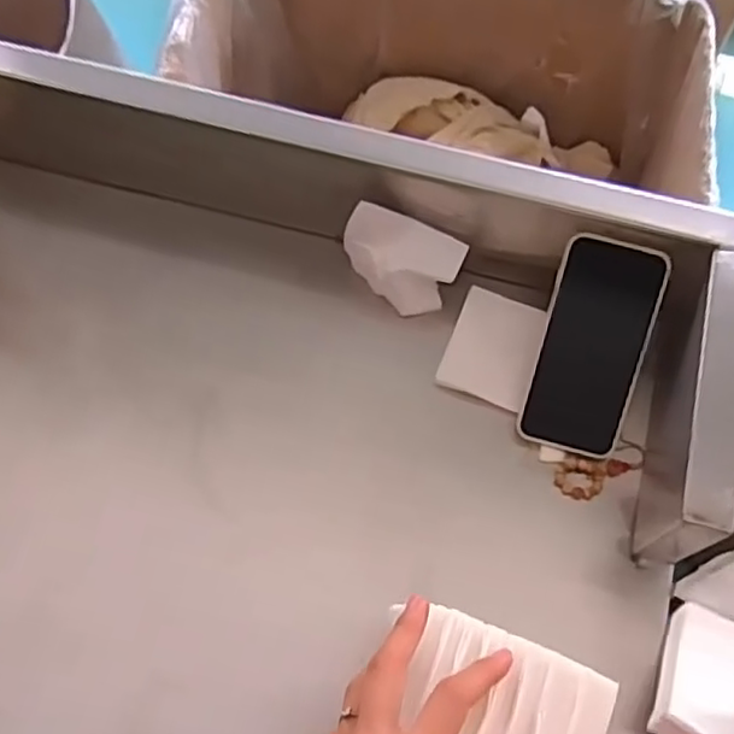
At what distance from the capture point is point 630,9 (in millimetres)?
900

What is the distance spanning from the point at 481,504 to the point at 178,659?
0.238 meters

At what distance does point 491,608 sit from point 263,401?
22.9cm

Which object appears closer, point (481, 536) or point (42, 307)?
point (481, 536)

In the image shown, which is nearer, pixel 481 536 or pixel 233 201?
pixel 481 536

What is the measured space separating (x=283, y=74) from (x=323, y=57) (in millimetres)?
69

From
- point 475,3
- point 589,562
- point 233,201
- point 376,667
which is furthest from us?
point 475,3

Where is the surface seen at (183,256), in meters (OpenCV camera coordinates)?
(-0.141, -0.084, 0.604)

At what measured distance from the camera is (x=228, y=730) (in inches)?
19.37

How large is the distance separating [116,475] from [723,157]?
199.9 centimetres

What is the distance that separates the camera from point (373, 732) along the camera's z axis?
1.169 feet

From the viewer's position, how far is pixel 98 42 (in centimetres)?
106.4

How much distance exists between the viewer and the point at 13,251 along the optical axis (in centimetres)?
62.5

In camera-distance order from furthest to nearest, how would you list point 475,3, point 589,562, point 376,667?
point 475,3
point 589,562
point 376,667

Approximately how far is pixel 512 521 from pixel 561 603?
0.221 feet

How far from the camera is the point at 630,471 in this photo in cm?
54.0

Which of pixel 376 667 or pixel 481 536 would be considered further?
pixel 481 536

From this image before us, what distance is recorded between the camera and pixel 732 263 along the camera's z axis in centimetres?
49.6

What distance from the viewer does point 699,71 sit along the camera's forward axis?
2.778 feet

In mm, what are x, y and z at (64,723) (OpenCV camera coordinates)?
(-190, 226, 470)

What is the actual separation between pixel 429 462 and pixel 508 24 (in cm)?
65.8

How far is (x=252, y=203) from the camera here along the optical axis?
0.598 meters

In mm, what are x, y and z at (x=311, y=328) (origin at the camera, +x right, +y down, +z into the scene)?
(-42, -29, 597)
